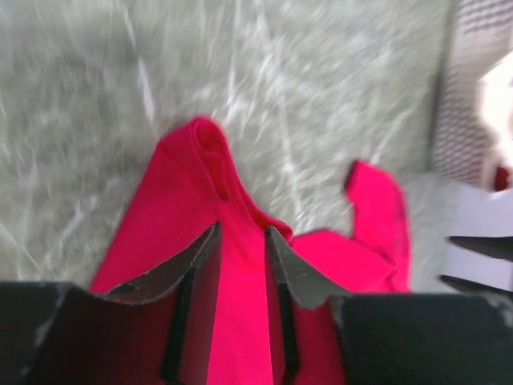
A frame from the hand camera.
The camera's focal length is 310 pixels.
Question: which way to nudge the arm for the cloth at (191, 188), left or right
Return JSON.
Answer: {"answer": "left"}

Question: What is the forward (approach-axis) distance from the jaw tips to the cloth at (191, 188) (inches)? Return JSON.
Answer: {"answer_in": 2.0}

